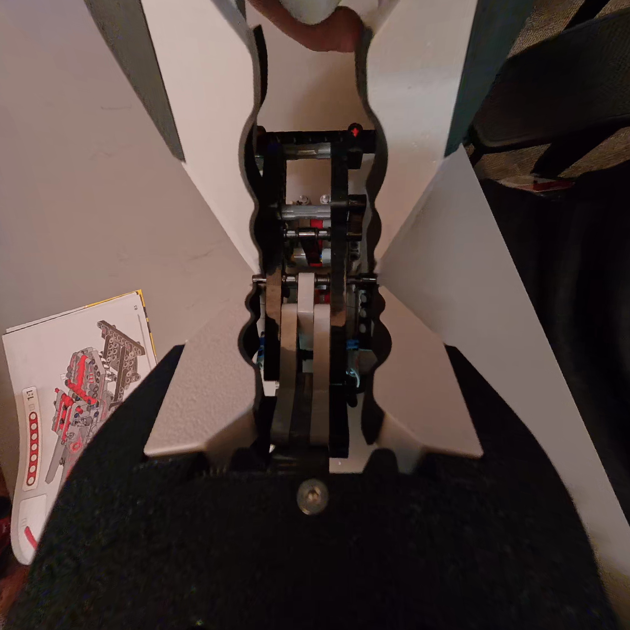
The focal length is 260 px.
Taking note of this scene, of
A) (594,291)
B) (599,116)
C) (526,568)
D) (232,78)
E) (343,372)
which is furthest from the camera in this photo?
(599,116)

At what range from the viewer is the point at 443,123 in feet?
0.26

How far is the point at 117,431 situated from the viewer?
6.5cm

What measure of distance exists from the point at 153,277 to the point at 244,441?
19.6 centimetres

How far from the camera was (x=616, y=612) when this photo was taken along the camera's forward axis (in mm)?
172

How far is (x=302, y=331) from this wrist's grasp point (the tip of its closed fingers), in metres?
0.03

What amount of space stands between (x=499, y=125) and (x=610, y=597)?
14.15 inches

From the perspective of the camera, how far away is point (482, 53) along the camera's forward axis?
0.218 feet

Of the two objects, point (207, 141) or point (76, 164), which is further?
point (76, 164)

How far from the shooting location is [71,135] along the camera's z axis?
23.0 centimetres

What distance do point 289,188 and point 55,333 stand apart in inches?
9.01

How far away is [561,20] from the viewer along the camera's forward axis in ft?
2.94

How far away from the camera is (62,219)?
22.7cm

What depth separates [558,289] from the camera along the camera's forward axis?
8.22 inches

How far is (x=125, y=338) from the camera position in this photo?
0.22 metres

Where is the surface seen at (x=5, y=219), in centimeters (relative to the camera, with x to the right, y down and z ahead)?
(-27.1, -8.4, 23.1)

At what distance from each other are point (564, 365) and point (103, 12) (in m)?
0.29

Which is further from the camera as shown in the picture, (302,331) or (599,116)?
(599,116)

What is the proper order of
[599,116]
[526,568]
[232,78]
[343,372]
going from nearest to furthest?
1. [526,568]
2. [232,78]
3. [343,372]
4. [599,116]

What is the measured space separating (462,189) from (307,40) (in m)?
0.15

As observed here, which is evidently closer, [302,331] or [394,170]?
[394,170]

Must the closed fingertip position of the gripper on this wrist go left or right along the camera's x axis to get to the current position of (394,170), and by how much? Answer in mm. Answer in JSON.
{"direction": "right", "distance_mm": 27}

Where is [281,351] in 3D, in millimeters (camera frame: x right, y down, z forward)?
(-16, 18, 128)

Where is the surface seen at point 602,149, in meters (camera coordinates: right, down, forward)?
(0.938, -0.540, 0.862)

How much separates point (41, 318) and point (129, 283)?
0.08 m

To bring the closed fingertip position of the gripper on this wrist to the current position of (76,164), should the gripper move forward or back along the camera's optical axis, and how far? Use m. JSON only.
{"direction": "forward", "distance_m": 0.075}

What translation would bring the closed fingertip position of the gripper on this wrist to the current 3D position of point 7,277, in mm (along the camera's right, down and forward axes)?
(-266, -18, 76)
